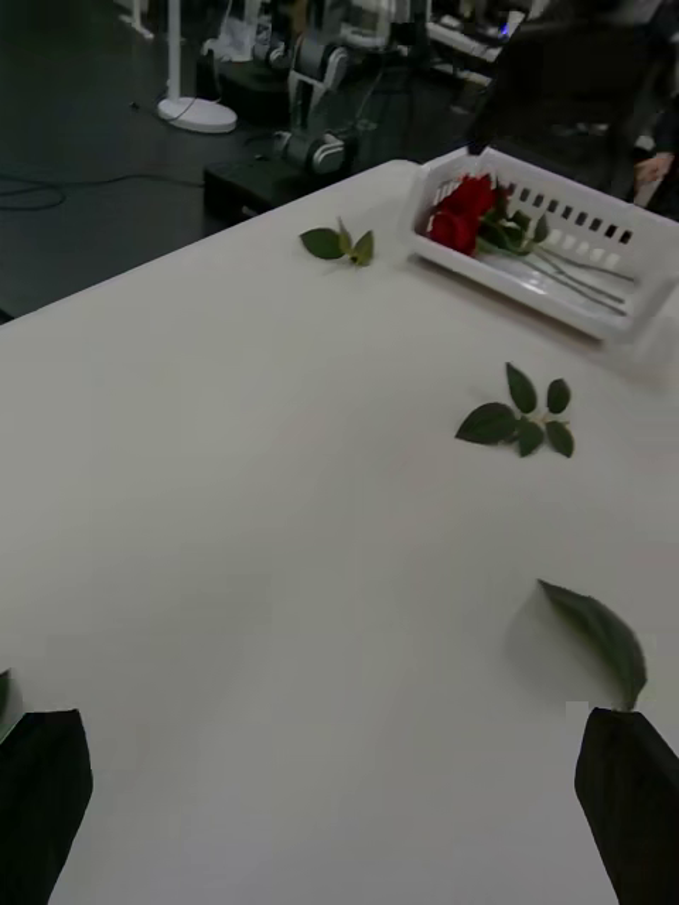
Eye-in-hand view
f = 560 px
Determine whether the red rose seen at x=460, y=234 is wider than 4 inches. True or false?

false

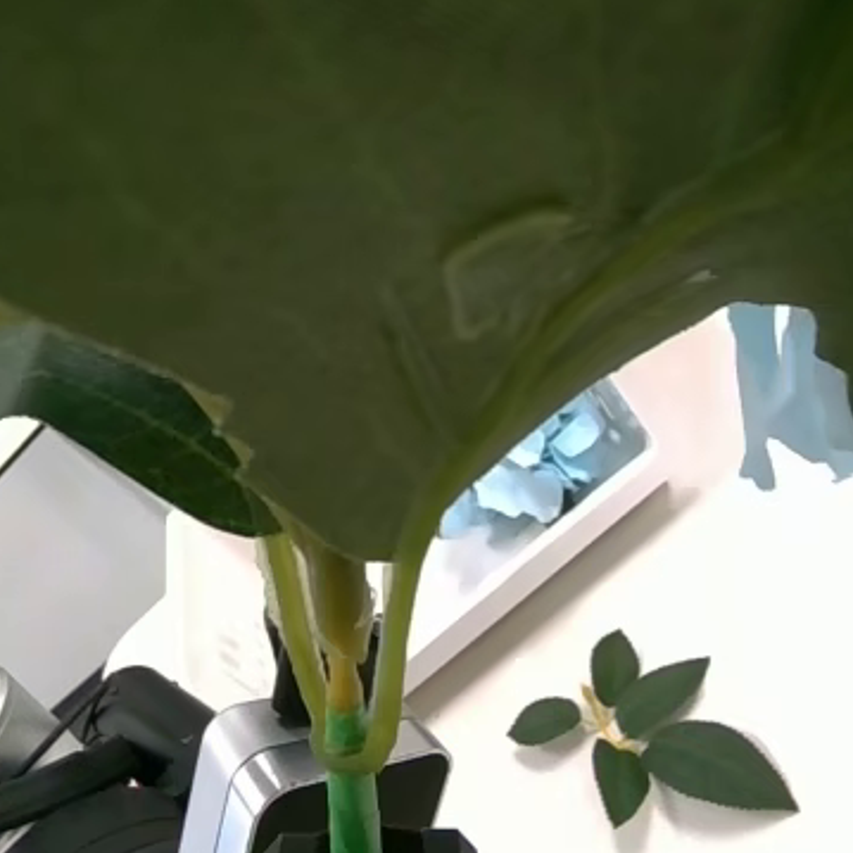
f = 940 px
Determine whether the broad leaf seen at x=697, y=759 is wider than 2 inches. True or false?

false

